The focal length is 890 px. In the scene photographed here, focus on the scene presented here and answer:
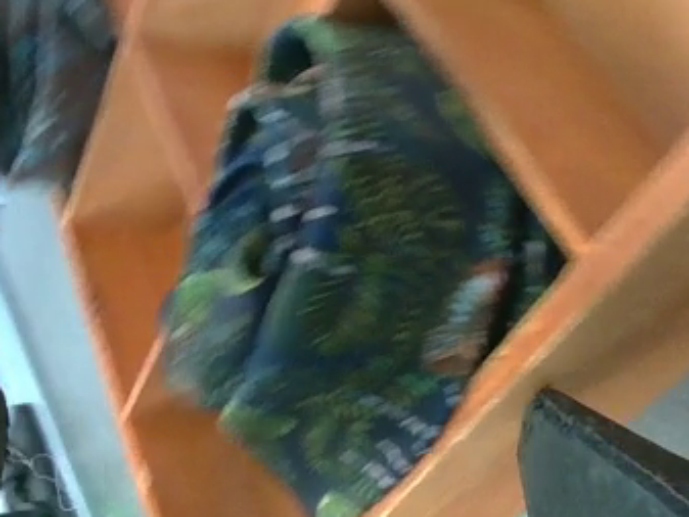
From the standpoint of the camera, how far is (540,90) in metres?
0.166

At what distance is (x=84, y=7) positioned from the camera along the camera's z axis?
276 mm

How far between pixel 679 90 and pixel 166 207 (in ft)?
0.600

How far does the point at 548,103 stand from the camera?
0.164 metres

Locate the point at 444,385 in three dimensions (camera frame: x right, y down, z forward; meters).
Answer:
(0.017, 0.022, 0.151)

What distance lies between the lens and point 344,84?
0.163 metres

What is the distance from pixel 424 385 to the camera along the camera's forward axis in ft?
0.500

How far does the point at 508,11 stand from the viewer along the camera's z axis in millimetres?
185

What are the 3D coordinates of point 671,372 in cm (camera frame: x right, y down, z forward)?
(5.9, 2.1, 16.4)

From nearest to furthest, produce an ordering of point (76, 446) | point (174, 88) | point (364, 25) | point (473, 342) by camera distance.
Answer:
1. point (473, 342)
2. point (364, 25)
3. point (174, 88)
4. point (76, 446)

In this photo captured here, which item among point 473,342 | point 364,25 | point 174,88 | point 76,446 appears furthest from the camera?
point 76,446

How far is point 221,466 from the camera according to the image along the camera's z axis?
10.15 inches

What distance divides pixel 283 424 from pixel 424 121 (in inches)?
2.36

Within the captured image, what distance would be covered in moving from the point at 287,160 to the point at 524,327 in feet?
0.182

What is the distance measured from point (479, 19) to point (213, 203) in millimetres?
64

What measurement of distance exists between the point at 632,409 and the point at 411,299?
54mm

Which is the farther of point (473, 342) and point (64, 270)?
point (64, 270)

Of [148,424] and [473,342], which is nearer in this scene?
[473,342]

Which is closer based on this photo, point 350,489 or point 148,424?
point 350,489

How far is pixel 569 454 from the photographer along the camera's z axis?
0.126 metres

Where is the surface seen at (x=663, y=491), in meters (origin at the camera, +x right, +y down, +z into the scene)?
(0.034, 0.025, 0.098)

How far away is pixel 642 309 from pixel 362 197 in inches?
1.87

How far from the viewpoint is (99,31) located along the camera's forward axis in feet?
0.901
